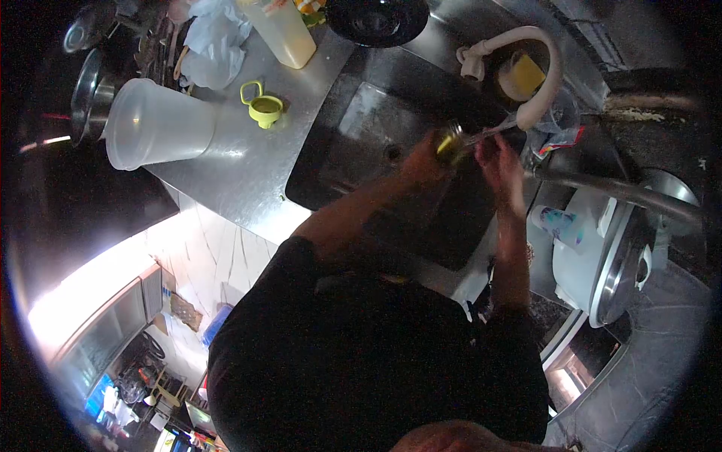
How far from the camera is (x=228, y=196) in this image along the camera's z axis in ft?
1.519

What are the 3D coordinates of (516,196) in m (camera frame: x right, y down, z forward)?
(0.243, -0.039, 0.322)

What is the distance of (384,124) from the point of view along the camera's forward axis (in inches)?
30.11

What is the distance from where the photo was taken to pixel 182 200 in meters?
1.298

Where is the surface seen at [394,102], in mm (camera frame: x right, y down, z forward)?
(95, -423, 752)

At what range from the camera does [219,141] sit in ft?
1.388

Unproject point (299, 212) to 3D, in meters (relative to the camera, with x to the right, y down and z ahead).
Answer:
(-0.146, -0.017, 0.477)

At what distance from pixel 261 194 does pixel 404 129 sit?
0.551m

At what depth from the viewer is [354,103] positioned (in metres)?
0.732

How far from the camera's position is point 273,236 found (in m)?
0.491

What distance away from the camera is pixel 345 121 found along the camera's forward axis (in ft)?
2.443

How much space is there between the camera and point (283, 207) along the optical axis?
1.556 ft

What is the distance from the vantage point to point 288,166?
1.479ft
